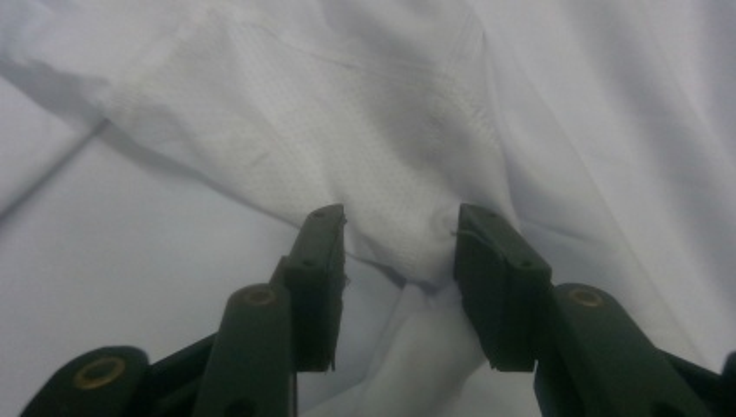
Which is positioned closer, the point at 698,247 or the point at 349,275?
the point at 349,275

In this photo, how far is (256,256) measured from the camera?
0.404 ft

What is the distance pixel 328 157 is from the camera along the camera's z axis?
0.114 m

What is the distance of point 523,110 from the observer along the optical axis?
0.126 m

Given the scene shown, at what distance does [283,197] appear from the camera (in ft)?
0.340

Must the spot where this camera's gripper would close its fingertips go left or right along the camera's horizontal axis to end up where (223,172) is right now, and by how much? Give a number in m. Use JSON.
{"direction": "left", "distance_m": 0.049}

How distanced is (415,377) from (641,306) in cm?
6.9

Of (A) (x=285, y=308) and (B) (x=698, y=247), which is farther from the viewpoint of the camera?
(B) (x=698, y=247)

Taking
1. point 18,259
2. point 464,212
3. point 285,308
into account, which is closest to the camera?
point 285,308

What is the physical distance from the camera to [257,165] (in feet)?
0.347

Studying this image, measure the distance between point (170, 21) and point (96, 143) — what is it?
0.048m

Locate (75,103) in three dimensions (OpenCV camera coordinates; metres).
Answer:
(-0.086, -0.031, 0.110)

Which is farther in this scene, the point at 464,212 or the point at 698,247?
the point at 698,247

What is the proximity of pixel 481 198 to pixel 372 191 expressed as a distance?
3.2cm

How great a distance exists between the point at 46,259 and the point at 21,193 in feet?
0.078

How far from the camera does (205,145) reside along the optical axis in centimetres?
10.5

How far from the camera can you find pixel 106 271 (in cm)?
11.9

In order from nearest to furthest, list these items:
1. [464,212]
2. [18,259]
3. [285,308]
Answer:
[285,308] < [464,212] < [18,259]

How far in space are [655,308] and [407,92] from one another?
0.097m

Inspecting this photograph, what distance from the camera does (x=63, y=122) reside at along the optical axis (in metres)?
0.123

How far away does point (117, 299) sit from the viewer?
0.388 feet

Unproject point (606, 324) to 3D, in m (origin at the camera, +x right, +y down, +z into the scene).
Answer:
(0.039, 0.019, 0.061)

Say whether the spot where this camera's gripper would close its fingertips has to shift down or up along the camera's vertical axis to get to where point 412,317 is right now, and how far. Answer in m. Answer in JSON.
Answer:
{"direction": "down", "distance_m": 0.023}

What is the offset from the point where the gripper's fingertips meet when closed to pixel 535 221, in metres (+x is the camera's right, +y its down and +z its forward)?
(0.042, -0.003, 0.002)

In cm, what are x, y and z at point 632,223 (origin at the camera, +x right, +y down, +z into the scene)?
(9.4, 0.5, 13.3)

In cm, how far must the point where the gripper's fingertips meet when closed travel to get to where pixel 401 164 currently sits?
2.1

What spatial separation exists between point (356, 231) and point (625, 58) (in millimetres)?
127
